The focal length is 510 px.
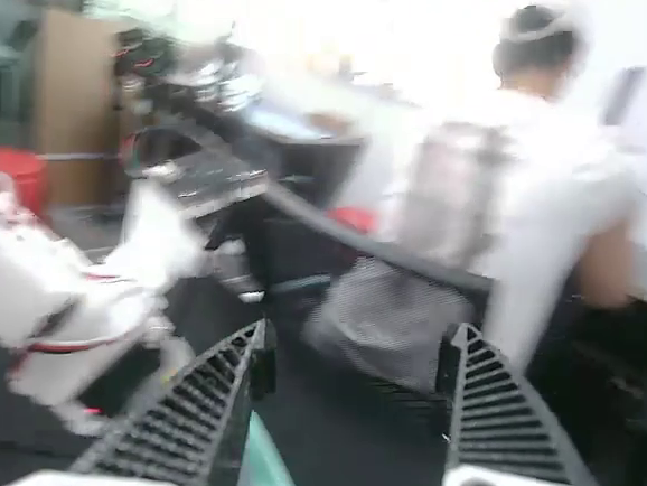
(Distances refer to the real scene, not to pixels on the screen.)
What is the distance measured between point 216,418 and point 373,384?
0.55m

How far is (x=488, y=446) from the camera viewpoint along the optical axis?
0.09 metres

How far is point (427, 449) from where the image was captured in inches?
21.21

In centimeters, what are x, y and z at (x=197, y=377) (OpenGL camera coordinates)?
(-2.5, -2.7, -10.2)

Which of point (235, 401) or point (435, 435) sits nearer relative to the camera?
point (235, 401)

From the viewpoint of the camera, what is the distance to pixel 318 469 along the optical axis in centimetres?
48.3

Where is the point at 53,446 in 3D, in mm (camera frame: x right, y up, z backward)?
(-236, -177, -441)

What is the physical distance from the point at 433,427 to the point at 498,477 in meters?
0.54

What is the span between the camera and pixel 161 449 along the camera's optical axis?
0.08m

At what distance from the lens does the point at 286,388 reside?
1.895 feet

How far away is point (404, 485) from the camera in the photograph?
1.607 feet

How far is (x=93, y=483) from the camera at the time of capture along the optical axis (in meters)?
0.07

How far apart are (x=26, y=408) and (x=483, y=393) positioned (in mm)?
502

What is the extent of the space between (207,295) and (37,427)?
0.950 ft

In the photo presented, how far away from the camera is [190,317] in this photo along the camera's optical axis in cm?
65.7

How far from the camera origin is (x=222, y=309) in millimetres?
688

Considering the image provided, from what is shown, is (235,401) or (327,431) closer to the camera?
(235,401)

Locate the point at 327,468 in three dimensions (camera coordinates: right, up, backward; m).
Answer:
(0.004, -0.215, -0.486)

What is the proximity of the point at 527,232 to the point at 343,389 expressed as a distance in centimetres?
30.8

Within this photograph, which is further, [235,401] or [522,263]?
[522,263]
